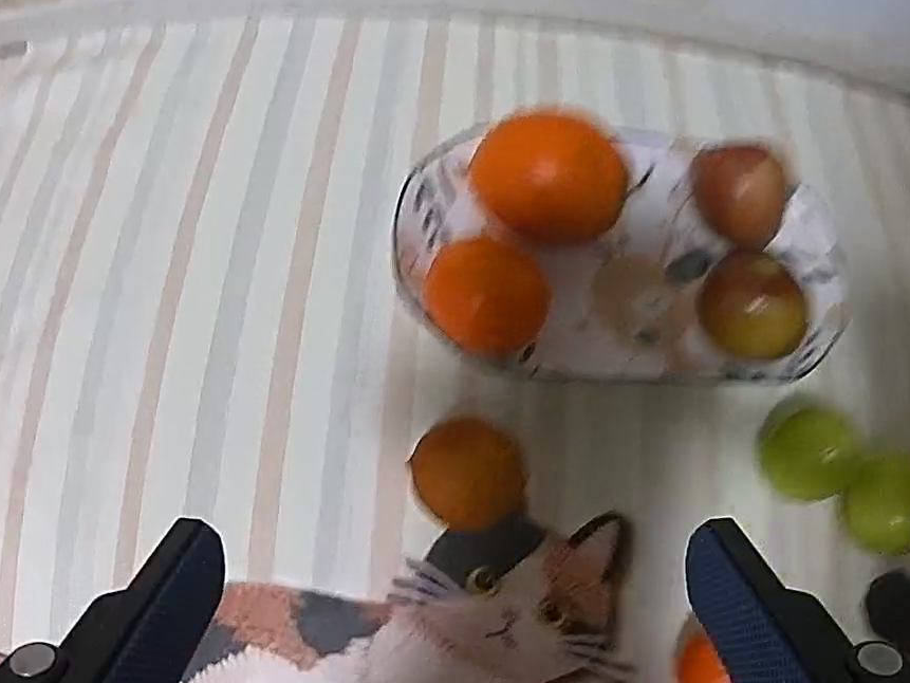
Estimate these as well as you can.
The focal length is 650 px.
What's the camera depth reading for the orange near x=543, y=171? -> about 0.306 meters
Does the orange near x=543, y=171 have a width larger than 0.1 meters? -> nope
